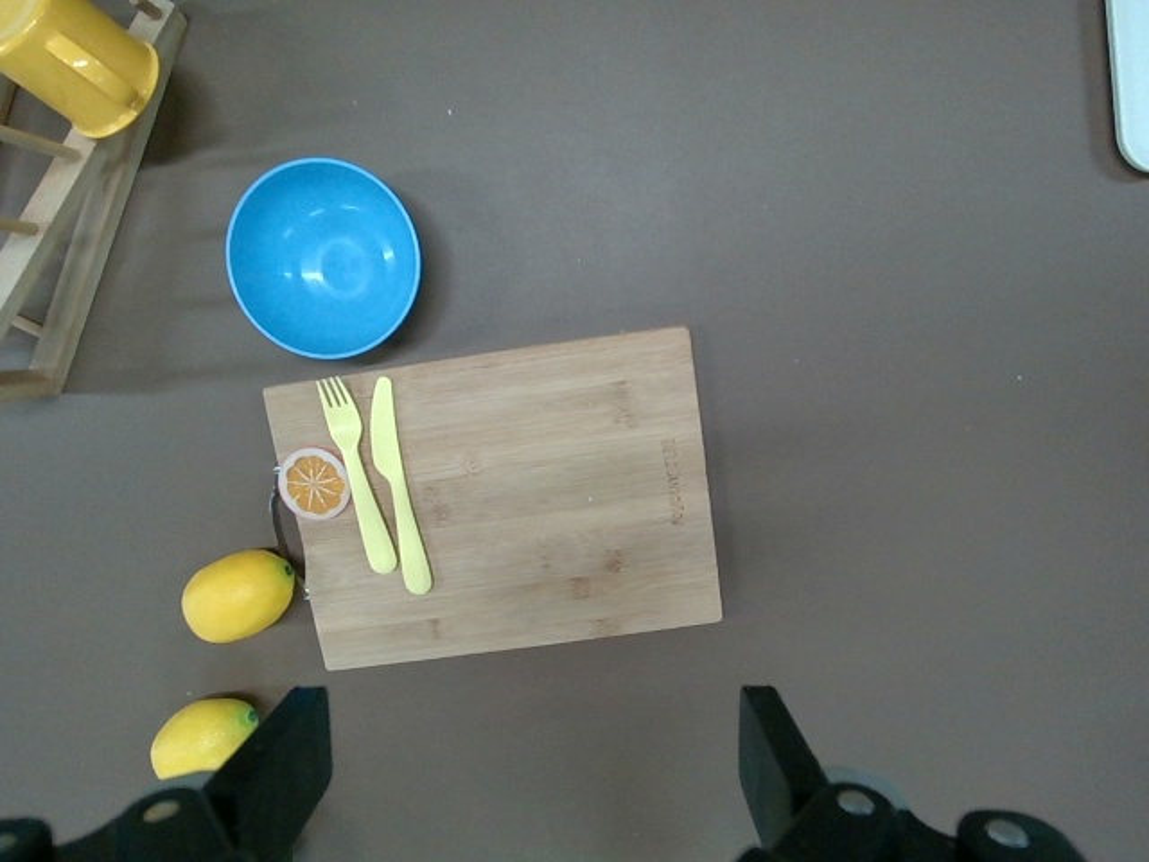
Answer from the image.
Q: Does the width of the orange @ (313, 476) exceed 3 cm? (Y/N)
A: Y.
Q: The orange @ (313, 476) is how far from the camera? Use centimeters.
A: 54.2 cm.
